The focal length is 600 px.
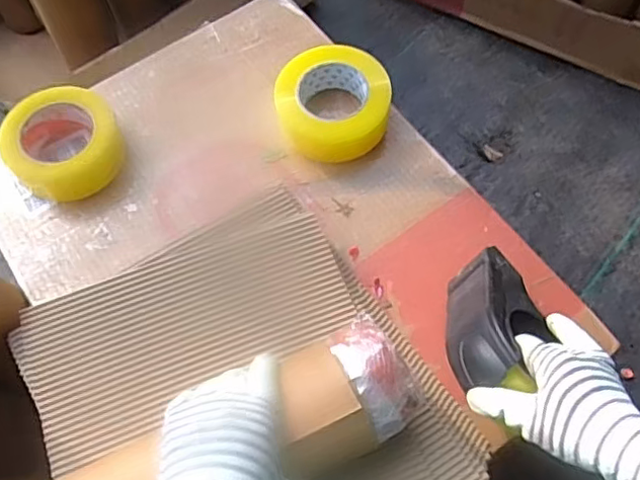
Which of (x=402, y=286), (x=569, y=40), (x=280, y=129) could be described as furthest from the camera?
(x=569, y=40)

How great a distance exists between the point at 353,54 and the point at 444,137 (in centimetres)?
37.1

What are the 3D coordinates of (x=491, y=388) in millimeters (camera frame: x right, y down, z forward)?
(136, 118, 480)

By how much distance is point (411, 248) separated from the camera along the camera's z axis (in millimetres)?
654

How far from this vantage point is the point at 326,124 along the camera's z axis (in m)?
0.680

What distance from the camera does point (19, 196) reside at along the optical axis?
69.5cm

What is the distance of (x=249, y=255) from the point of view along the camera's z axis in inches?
24.48

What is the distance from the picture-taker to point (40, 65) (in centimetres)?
110.7

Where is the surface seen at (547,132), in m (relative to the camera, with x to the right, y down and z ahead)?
(0.385, -0.183, 1.023)

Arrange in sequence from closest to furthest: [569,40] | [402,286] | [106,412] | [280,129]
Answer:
1. [106,412]
2. [402,286]
3. [280,129]
4. [569,40]

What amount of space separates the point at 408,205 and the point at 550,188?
0.414 m

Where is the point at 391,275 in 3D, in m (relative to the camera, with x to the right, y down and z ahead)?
(0.077, 0.039, 0.647)

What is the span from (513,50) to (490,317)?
2.531ft

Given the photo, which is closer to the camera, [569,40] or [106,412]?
[106,412]

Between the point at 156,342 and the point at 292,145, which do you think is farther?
the point at 292,145

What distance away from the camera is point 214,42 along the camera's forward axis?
779 millimetres

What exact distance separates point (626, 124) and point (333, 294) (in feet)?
2.305

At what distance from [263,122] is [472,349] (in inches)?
14.74

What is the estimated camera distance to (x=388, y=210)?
668 mm

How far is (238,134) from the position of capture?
722mm

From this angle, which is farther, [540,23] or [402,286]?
[540,23]

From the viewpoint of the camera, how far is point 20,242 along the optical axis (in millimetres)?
674

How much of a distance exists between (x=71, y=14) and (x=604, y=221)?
2.842 ft
